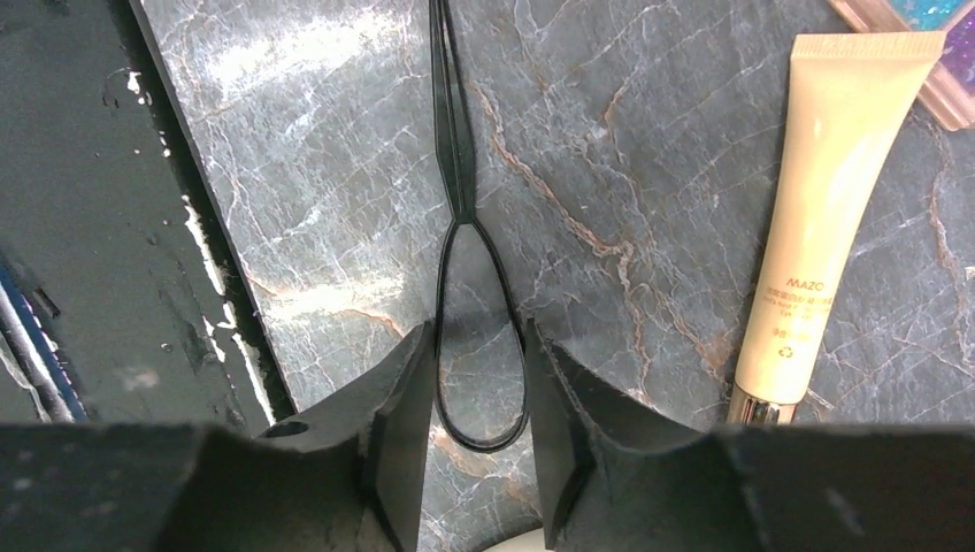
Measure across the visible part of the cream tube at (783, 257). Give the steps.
Actual size ≈ 9.6 cm
Edge pixels: (734, 380), (873, 34)
Size in the image = √((873 − 734)² + (380 − 34)²) = 373 px
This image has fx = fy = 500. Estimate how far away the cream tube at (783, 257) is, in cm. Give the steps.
Depth = focal length × actual size / size in the image = 500 × 9.6 / 373 = 12.9 cm
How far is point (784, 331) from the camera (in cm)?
13.4
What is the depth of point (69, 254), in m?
0.14
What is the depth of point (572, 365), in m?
0.11
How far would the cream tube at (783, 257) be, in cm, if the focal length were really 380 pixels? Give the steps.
Depth = focal length × actual size / size in the image = 380 × 9.6 / 373 = 9.8 cm
